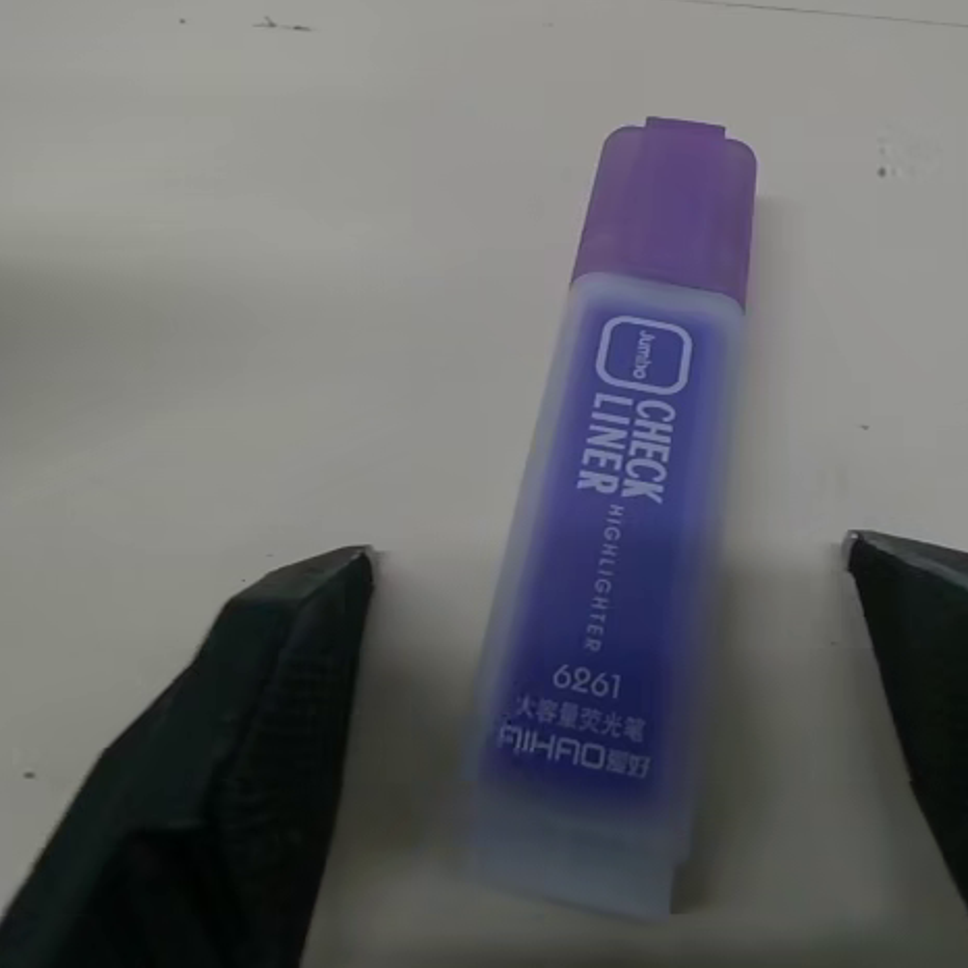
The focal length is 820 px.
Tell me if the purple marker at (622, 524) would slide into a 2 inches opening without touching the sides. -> yes
